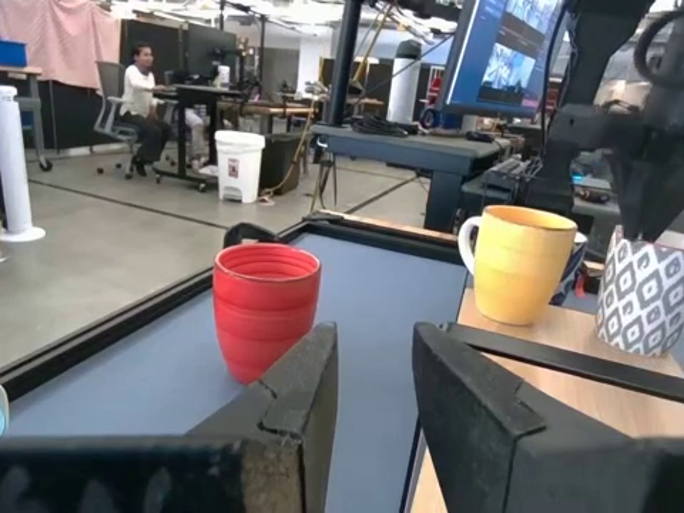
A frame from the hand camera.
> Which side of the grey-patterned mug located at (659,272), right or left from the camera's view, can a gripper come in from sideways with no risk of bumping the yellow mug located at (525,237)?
right
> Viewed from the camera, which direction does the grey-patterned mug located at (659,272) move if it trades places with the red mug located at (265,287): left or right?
left
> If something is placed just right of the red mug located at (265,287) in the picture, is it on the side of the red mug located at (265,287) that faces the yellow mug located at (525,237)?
yes
